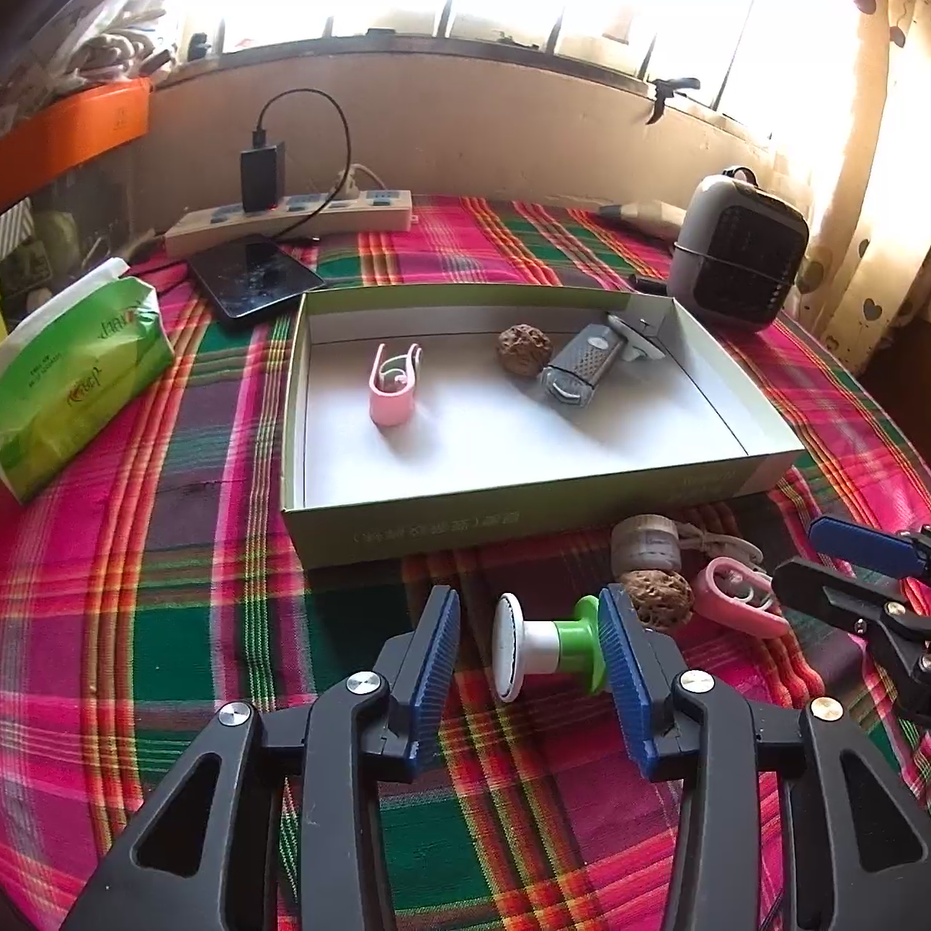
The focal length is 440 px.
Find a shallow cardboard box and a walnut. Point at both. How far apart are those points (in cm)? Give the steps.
Shallow cardboard box: at (528, 493), depth ≈ 15.0 cm
Walnut: at (524, 344), depth ≈ 22.6 cm
Gap in the image plane ≈ 7.7 cm
Depth gap = 22.6 - 15.0 = 7.6 cm
Straight-line distance = √(gap in the image plane² + depth gap²) = √(7.7² + 7.6²) = 10.8 cm
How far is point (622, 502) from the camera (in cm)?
17.6
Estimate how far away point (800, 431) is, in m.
0.280
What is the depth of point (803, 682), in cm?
15.5
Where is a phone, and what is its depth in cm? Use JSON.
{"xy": [255, 278], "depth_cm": 25.1}
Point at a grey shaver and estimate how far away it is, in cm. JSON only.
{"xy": [578, 370], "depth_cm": 21.8}
